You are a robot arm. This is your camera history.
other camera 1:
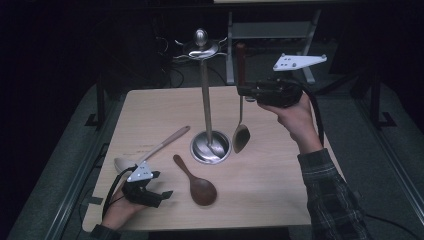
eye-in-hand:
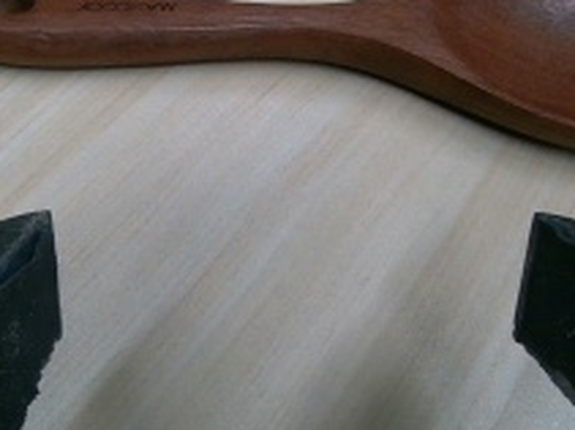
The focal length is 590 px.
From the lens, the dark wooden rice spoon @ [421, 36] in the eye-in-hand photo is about 15.3cm away.
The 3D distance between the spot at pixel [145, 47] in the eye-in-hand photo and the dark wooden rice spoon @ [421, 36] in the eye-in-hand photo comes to 7.0cm.
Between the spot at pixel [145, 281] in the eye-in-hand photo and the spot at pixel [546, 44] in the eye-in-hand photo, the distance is 12.3cm.
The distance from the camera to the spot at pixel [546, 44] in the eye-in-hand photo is 16.4cm.
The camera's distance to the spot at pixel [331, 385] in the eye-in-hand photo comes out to 12.2cm.
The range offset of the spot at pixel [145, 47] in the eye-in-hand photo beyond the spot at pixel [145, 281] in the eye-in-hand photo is 2.0cm.
